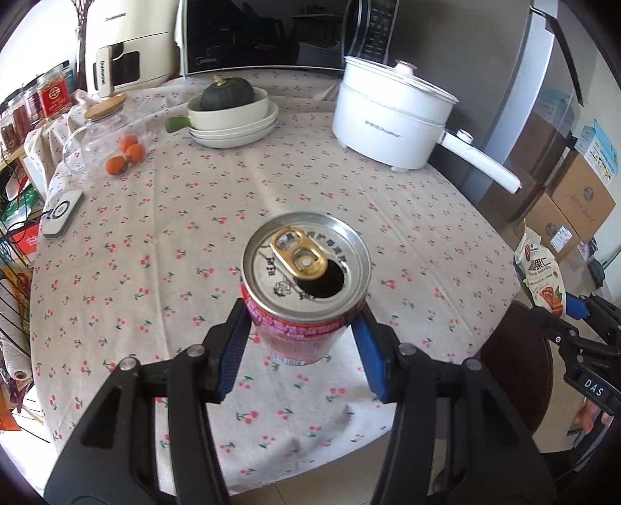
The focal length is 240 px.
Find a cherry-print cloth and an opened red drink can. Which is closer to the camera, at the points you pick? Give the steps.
Cherry-print cloth: pixel (233, 202), depth ≈ 30.3 cm
Opened red drink can: pixel (307, 288), depth ≈ 8.3 cm
Comparison: 8.3 < 30.3
Closer to the camera: opened red drink can
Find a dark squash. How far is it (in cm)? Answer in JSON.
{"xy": [227, 95], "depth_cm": 33.0}
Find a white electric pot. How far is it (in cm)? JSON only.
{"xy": [392, 117], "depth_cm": 32.7}
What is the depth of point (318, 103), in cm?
51.4
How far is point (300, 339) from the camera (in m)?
0.085
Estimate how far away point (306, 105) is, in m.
0.509
